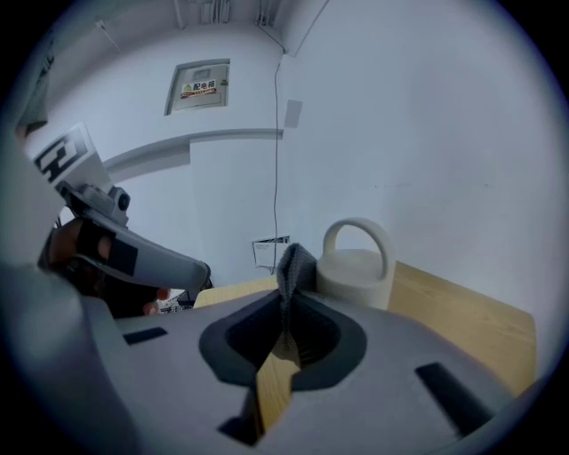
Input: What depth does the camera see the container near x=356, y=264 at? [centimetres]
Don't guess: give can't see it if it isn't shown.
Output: 8.7 cm.
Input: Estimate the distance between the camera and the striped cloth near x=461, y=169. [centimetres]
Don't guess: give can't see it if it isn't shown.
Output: can't see it
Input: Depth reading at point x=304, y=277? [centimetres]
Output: 10.1 cm.
